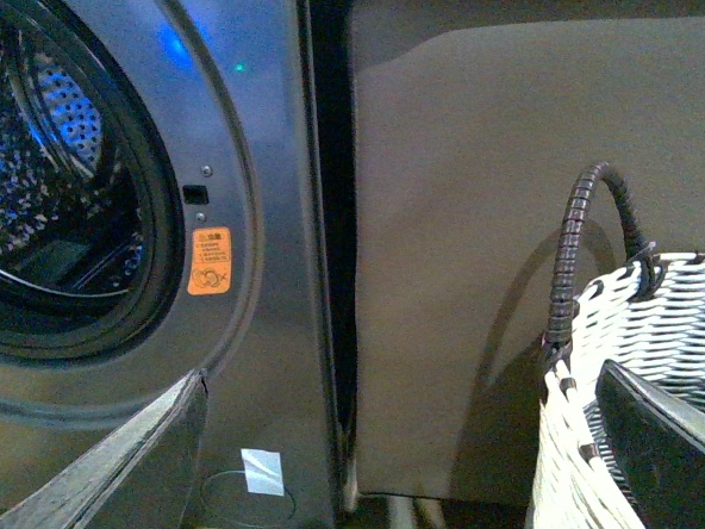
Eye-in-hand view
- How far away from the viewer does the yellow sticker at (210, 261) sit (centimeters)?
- Approx. 38.4 cm.
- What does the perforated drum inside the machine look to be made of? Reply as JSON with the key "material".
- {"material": "metal"}
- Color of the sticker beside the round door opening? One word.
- Orange
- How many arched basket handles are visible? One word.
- One
